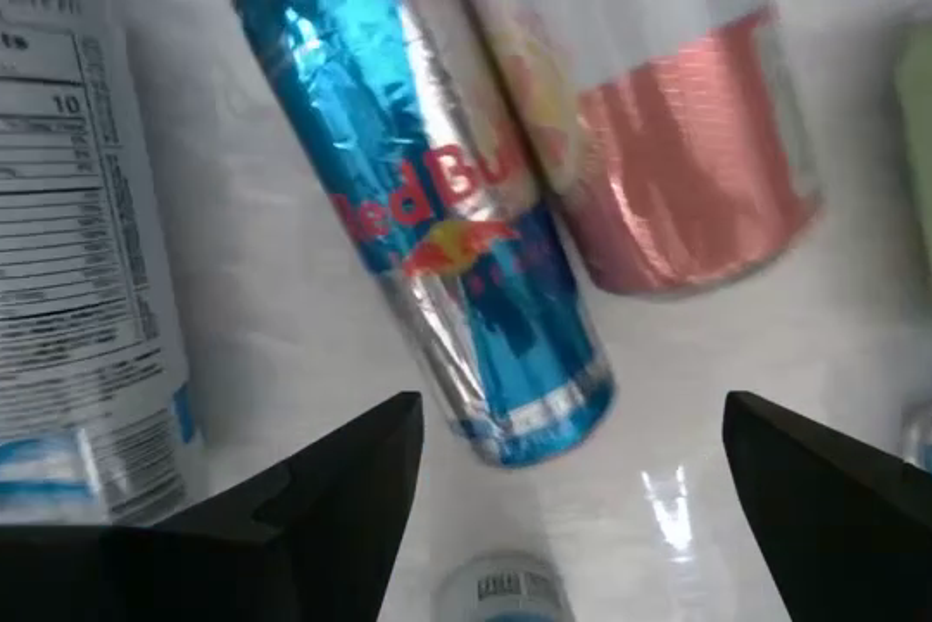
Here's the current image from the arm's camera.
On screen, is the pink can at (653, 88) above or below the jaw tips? above
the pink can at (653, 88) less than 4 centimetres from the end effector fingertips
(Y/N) N
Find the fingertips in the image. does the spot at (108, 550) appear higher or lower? lower
